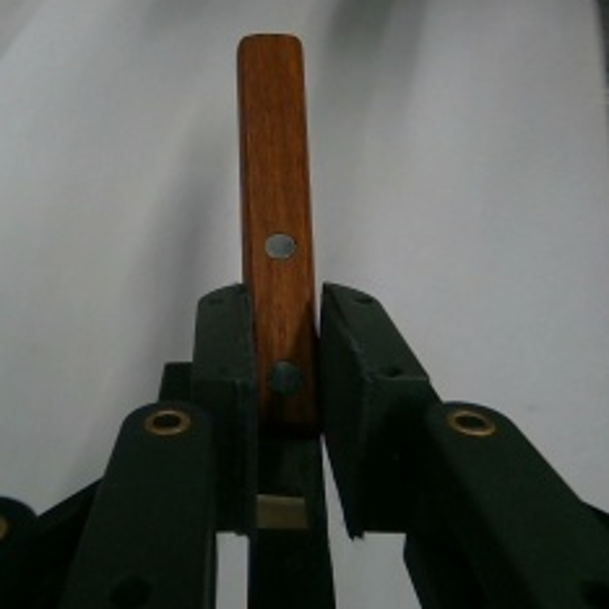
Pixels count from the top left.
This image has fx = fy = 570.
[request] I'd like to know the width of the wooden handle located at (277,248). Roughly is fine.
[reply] 12mm
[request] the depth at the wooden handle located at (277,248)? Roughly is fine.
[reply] 97mm
